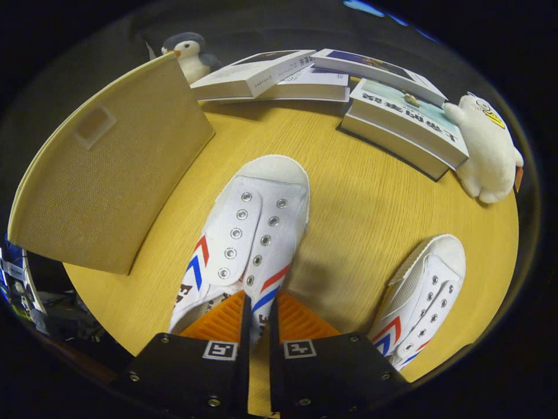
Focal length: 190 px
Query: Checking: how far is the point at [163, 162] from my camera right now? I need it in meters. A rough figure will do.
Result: 0.19 meters
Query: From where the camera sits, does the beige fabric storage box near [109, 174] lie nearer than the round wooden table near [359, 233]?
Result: yes
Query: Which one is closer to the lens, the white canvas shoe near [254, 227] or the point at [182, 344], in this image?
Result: the point at [182, 344]
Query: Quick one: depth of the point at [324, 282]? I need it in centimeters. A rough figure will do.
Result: 17 centimeters
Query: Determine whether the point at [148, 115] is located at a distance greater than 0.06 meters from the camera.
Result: yes
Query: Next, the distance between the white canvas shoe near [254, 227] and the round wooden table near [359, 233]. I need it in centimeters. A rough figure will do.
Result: 11 centimeters
